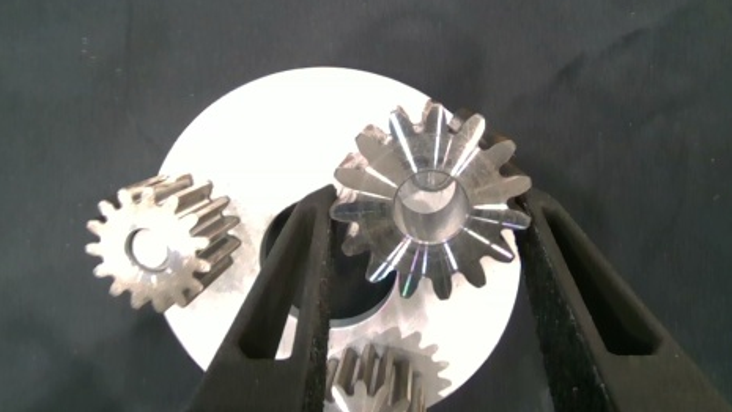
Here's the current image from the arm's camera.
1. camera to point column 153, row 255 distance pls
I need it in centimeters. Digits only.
16.4
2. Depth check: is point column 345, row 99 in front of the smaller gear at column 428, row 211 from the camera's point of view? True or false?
False
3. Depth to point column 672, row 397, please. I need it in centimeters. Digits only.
6.8
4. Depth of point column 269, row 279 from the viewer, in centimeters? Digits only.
9.2
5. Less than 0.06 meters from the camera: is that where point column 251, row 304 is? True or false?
False
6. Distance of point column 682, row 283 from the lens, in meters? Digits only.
0.178
